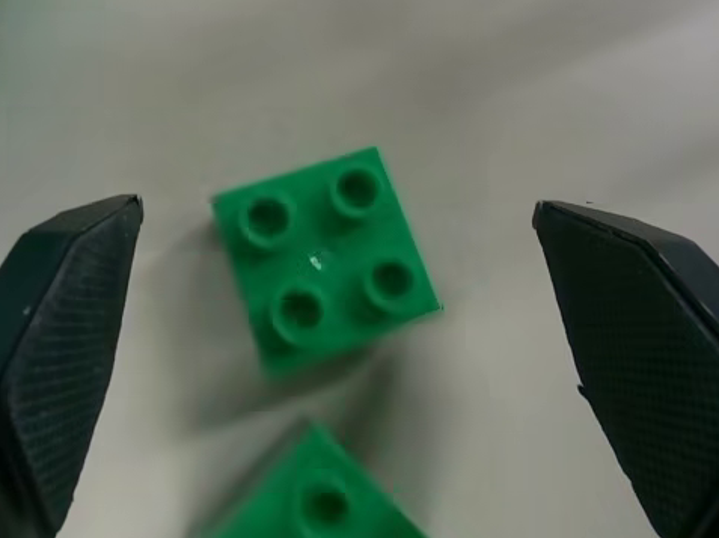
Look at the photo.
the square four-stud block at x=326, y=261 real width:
3.2 cm
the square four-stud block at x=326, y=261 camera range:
10.4 cm
